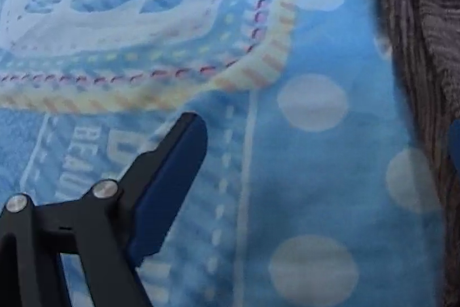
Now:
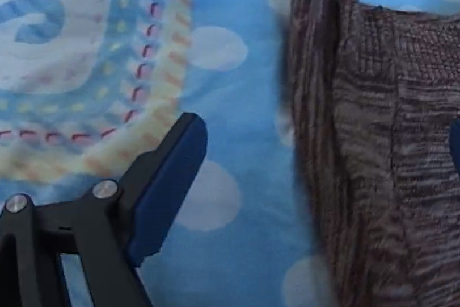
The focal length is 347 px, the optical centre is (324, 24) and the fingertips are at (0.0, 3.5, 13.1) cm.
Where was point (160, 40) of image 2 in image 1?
out of view
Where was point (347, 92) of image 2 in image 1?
[431, 8]
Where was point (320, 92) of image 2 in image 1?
[409, 13]
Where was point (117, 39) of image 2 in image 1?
out of view
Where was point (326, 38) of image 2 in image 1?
out of view
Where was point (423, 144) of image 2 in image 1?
out of view
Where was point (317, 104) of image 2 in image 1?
[408, 22]
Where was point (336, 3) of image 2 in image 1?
out of view
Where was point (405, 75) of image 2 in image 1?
out of view
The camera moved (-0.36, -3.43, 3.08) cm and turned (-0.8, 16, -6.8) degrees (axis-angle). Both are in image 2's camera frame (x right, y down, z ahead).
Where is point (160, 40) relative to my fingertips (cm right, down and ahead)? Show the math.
In image 1: out of view, so can't triangulate
Depth by eye ~ 14.9 cm
Right of the camera ~ -7.6 cm
Down from the camera ~ 0.8 cm
Offset = (right, down, depth) - fingertips = (-7.6, 0.8, 14.9) - (0.0, 3.5, 13.1) = (-7.6, -2.7, 1.8) cm
Between the fingers? no
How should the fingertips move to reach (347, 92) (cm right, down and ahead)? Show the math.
In image 1: (431, 8)
Lens distortion: small
Corrected for the turn = (431, 8) rotated by (0.8, -16, 6.8) degrees = (332, 11)
Shift in y = 11 - 92 = -81 px
Pixels from centre = 11 - 24 = -13 px
Depth = (focal length * move down - pixels from centre * move ahead) / shift = (347 * (-3.43) - (-13) * 3.08) / (-81) = (-1190.21 - (-40.04)) / (-81) = -1150.17 / (-81) = 14.2 cm
Right of the camera = (x - centre x) * depth / focal length = (347 - 324) * 14.2 / 347 = 0.9 cm
Down from the camera = (y - centre y) * depth / focal length = (92 - 24) * 14.2 / 347 = 2.8 cm
Offset = (right, down, depth) - fingertips = (0.9, 2.8, 14.2) - (0.0, 3.5, 13.1) = (0.9, -0.7, 1.1) cm
Between the fingers? maybe
